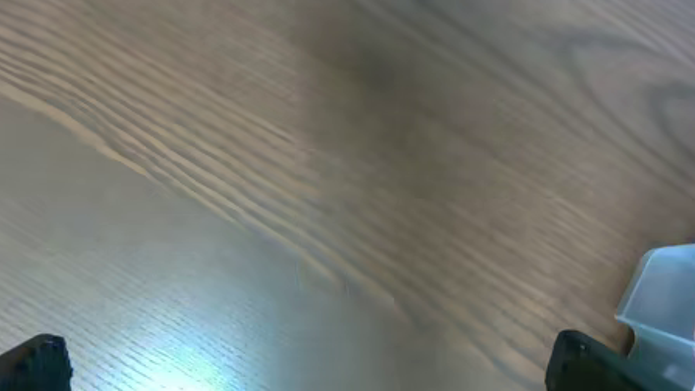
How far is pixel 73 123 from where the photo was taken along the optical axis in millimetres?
361

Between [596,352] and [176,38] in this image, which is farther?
[176,38]

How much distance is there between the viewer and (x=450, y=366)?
1.257ft

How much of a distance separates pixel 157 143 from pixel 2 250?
0.14 meters

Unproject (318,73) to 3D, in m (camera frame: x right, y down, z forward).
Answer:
(-0.023, -0.095, 0.391)

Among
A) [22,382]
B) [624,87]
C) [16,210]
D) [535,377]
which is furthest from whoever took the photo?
[624,87]

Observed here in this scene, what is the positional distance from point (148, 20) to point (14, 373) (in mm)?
357

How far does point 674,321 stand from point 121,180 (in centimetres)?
41.4

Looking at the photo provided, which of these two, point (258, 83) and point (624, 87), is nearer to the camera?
point (258, 83)

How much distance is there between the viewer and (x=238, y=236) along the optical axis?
14.58 inches

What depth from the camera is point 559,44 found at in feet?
1.38

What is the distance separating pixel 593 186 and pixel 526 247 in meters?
0.07

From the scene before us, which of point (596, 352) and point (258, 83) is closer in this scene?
point (596, 352)

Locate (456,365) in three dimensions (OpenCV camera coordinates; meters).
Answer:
(0.079, 0.125, 0.384)

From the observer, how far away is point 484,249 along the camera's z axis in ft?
1.30

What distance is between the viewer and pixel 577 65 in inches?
16.53

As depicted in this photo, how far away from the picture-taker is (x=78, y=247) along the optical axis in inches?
13.93

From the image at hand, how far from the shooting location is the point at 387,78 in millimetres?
398

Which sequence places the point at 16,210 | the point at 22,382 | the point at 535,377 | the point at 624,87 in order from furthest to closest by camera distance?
the point at 624,87 > the point at 535,377 > the point at 16,210 > the point at 22,382

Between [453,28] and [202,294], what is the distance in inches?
11.21

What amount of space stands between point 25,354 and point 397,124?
1.109ft

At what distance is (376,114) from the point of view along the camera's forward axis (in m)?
0.39

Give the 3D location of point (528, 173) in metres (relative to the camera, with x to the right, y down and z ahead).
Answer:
(0.139, -0.018, 0.406)
